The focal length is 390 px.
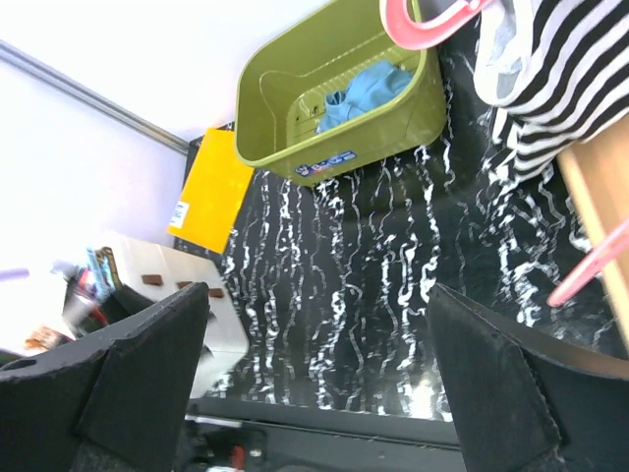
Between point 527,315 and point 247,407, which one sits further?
point 247,407

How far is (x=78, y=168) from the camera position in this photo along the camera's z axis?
904mm

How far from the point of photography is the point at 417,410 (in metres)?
0.57

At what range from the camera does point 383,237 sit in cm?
68.8

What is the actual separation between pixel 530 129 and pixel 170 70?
783mm

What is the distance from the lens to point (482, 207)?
60.2 centimetres

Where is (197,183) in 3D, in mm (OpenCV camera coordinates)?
(-332, -155, 1051)

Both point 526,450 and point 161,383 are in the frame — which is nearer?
point 526,450

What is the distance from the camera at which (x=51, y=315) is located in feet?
1.25

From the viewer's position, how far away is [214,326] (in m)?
0.76

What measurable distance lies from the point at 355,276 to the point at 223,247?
37.9 cm

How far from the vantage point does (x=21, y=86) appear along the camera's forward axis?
0.83m

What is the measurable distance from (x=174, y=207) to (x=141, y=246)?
363mm

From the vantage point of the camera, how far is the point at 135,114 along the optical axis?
3.385ft

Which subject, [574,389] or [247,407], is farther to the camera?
[247,407]

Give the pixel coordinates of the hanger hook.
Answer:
(427, 25)

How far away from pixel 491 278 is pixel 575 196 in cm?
15.5

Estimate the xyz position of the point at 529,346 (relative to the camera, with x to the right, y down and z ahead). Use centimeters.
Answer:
(4.6, 2.3, 8.3)
